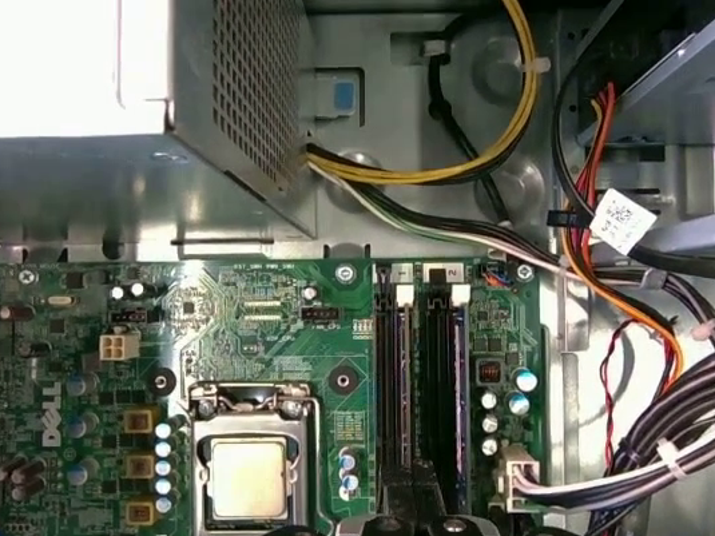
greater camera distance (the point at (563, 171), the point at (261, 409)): point at (261, 409)
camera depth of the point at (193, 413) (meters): 0.213
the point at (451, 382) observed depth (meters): 0.202
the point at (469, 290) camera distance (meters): 0.198
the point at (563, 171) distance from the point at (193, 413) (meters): 0.164
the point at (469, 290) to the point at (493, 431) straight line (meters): 0.055
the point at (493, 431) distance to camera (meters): 0.199
